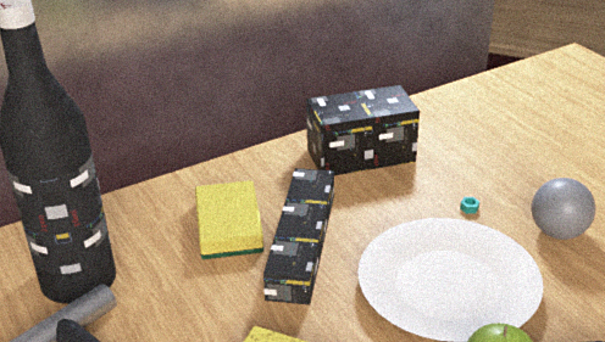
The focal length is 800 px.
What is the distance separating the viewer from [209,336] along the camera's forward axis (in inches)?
29.89

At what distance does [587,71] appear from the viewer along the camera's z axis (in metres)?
1.182

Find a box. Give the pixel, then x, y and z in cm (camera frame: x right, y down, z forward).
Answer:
(362,130), at (7.1, -4.7, 94.6)

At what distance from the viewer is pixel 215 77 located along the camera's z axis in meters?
1.196

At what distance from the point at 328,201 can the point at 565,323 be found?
0.278 m

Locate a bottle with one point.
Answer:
[50, 164]

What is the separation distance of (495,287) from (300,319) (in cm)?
19.8

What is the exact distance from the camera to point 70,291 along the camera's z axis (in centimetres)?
79.1

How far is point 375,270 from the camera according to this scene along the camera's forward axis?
2.659 feet

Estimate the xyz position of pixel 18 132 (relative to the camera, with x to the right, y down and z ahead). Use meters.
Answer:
(-0.242, -0.033, 0.693)

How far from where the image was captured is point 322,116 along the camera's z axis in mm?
944

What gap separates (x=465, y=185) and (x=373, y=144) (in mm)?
119

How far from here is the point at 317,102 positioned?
970 millimetres

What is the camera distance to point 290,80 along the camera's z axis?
1271 mm

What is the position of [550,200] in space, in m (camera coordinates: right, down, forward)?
(0.259, 0.031, 0.831)
